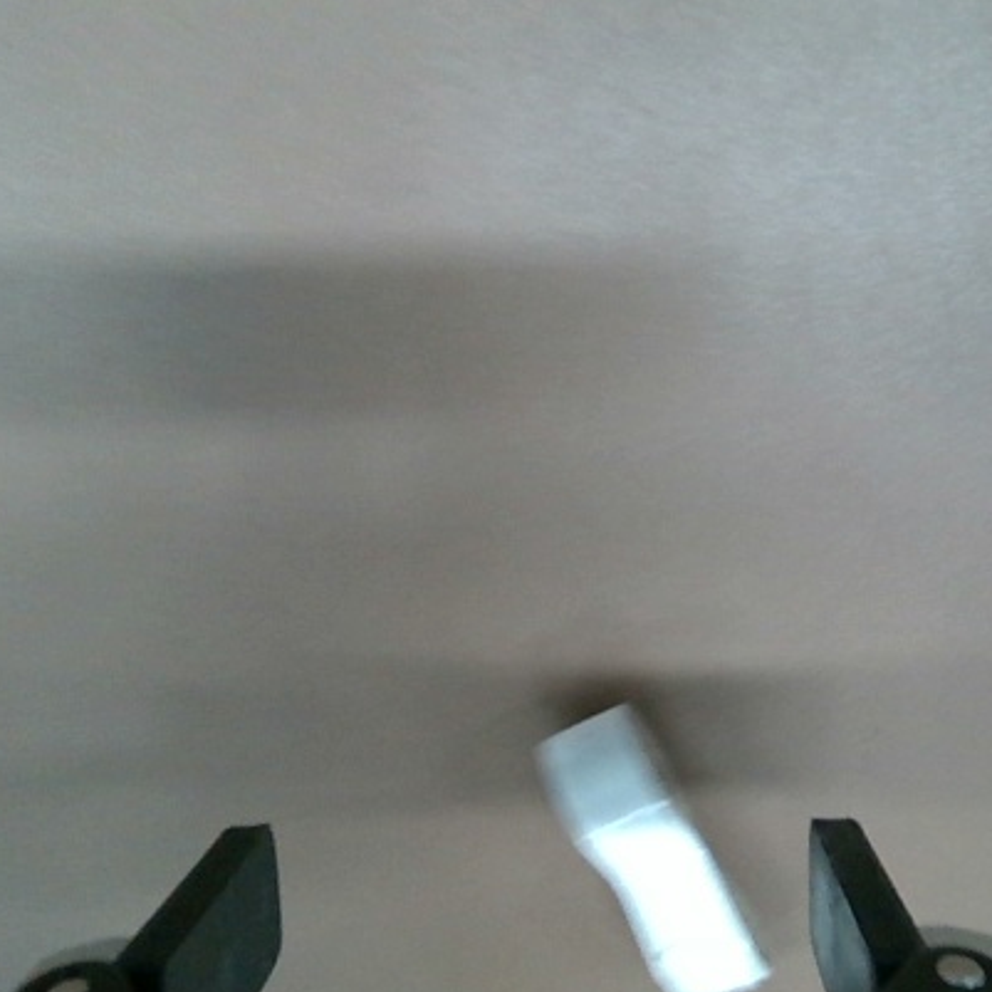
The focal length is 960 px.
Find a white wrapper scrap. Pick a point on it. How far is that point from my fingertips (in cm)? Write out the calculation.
Where the fingertips would meet: at (544, 844), depth: about 16.4 cm
White wrapper scrap: at (654, 881), depth: about 19.5 cm
Forward = object depth - fingertip depth = 19.5 - 16.4 = 3.1 cm
Right of the fingertips: about 2.0 cm
Down from the fingertips: about 1.9 cm
Total distance = sqrt(forward^2 + right^2 + down^2) = sqrt(3.1^2 + 2.0^2 + 1.9^2) = 4.1 cm
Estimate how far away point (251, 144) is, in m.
0.175
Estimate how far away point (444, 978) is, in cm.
22.4
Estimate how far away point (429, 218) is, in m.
0.178
